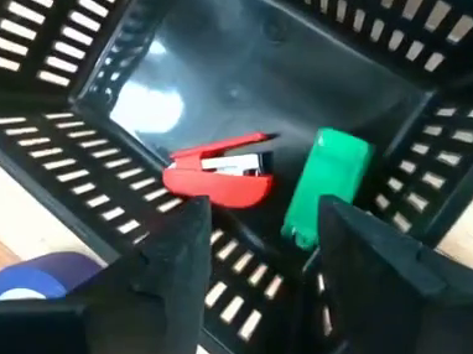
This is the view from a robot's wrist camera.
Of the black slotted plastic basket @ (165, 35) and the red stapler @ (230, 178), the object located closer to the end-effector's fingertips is the red stapler.
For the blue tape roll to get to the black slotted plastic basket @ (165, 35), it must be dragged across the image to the right.
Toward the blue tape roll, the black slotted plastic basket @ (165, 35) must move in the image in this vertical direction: down.
